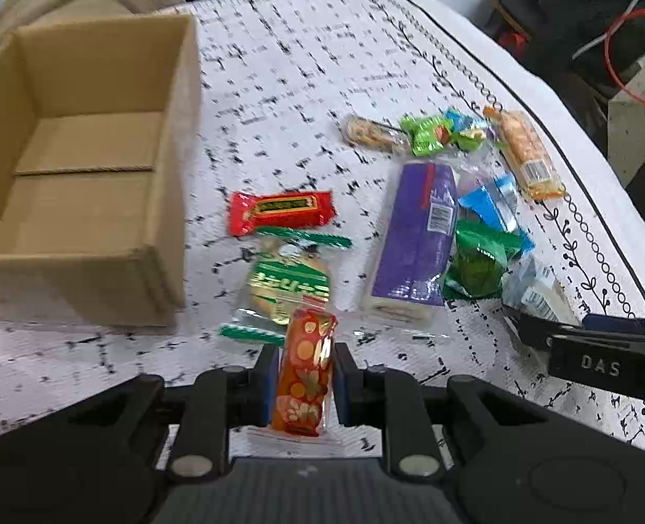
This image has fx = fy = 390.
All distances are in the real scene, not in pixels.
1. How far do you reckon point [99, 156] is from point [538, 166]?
approximately 360 millimetres
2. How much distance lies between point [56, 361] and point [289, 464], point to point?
approximately 206 millimetres
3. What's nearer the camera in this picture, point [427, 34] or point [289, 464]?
point [289, 464]
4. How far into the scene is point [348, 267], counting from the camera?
approximately 250 millimetres
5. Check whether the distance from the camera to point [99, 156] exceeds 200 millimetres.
yes
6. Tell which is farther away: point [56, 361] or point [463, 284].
point [463, 284]
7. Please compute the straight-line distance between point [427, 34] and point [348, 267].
approximately 327 millimetres
